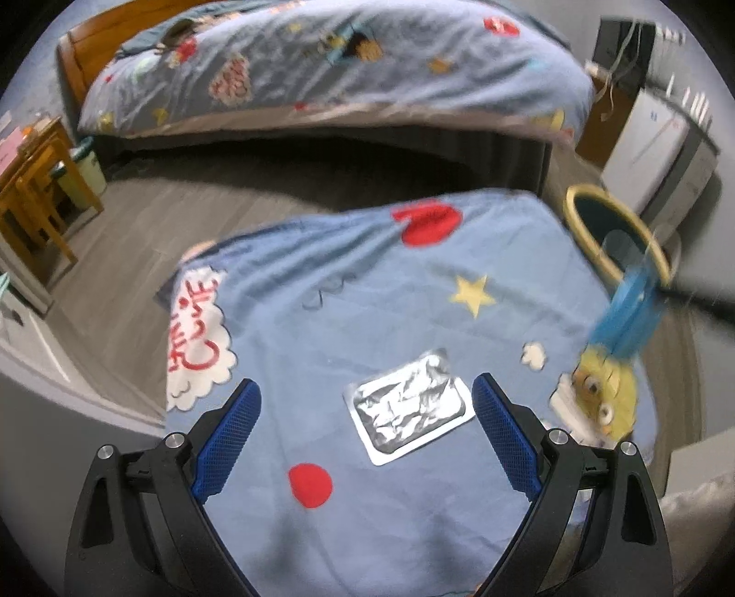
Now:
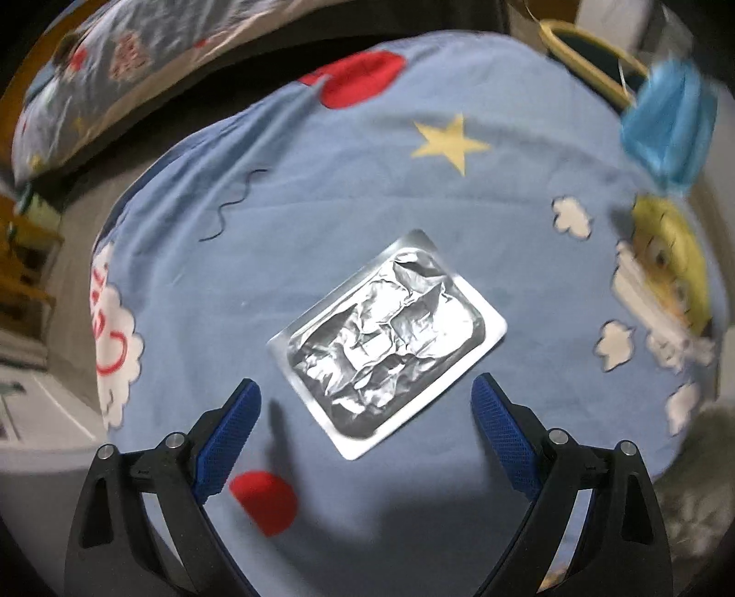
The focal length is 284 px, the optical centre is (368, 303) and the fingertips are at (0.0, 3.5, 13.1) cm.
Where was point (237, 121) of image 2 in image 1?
[341, 228]
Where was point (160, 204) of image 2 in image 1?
[271, 264]
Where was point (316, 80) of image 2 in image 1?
[401, 218]
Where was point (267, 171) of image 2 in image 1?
[357, 277]
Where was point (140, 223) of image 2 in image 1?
[252, 271]
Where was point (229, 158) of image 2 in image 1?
[331, 255]
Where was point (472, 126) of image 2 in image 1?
[489, 285]
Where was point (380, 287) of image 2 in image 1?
[416, 375]
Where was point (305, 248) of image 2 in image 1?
[374, 339]
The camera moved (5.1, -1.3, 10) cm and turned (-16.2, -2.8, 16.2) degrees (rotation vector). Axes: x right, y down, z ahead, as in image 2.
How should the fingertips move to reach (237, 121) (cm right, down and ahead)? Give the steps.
Match in image 1: (341, 228)
Lens distortion: too large to triangulate
Depth ≈ 17.0 cm
Right of the camera ≈ -10.2 cm
Down from the camera ≈ -14.2 cm
Offset = (right, down, depth) - fingertips = (-10.2, -14.2, 17.0) - (0.0, 3.5, 13.1) = (-10.2, -17.7, 3.9) cm
Is that point where the fingertips would close? no
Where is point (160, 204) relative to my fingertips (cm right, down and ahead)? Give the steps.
Match in image 1: (271, 264)
Lens distortion: too large to triangulate
Depth ≈ 15.9 cm
Right of the camera ≈ -15.4 cm
Down from the camera ≈ -7.4 cm
Offset = (right, down, depth) - fingertips = (-15.4, -7.4, 15.9) - (0.0, 3.5, 13.1) = (-15.4, -10.9, 2.8) cm
Is that point where the fingertips would close? no
